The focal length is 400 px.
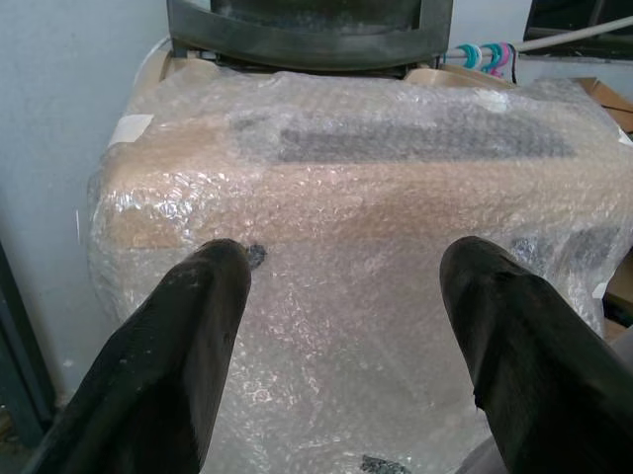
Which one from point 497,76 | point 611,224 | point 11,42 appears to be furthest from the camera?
point 497,76

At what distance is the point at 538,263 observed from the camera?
1.222ft

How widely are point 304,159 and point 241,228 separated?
0.072 metres

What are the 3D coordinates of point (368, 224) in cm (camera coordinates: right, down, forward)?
(3.5, -0.8, 31.2)

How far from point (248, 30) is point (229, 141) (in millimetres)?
346

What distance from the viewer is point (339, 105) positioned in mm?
350

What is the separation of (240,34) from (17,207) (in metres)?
0.554

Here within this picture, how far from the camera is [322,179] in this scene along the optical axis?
1.006 ft

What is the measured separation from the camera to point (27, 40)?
25.87 inches

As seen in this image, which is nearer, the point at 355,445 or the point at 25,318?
the point at 355,445

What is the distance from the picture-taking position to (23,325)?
0.826 m

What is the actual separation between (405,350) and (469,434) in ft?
0.391

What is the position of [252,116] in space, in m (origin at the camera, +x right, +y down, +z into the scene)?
(-0.058, -0.098, 0.329)

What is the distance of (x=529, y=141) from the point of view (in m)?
0.370

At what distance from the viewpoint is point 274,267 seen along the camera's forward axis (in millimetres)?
304

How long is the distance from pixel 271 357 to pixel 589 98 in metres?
0.454

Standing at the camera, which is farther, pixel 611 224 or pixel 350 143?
pixel 611 224

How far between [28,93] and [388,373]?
751 mm

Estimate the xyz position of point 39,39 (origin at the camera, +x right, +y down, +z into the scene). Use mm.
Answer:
(-470, -324, 660)

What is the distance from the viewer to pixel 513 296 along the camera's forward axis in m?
0.070

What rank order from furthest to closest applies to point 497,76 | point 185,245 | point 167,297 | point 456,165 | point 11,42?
point 497,76, point 11,42, point 456,165, point 185,245, point 167,297

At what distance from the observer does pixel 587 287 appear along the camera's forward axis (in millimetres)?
414

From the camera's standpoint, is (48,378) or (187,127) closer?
(187,127)
